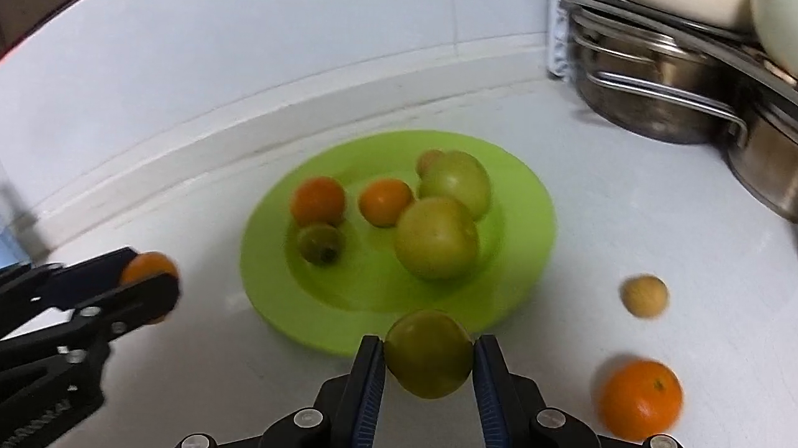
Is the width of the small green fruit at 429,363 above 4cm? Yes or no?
no

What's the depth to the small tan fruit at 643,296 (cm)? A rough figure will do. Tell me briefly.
The distance between the lens and the small tan fruit at 643,296 is 20cm.

